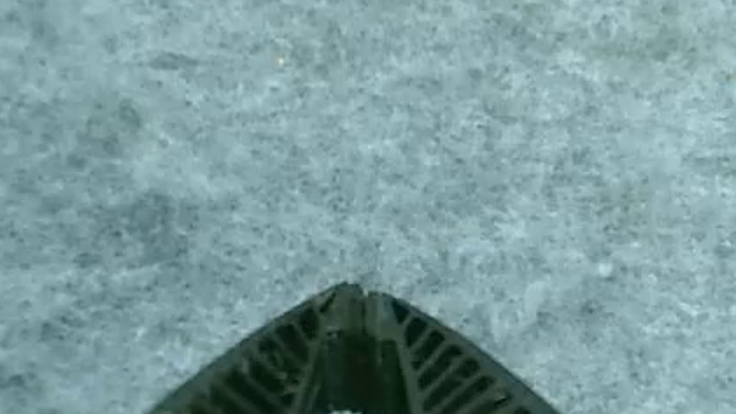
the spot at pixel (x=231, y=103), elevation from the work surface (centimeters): 0.0
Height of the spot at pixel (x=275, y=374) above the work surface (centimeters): 3.6
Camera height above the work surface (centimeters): 14.0
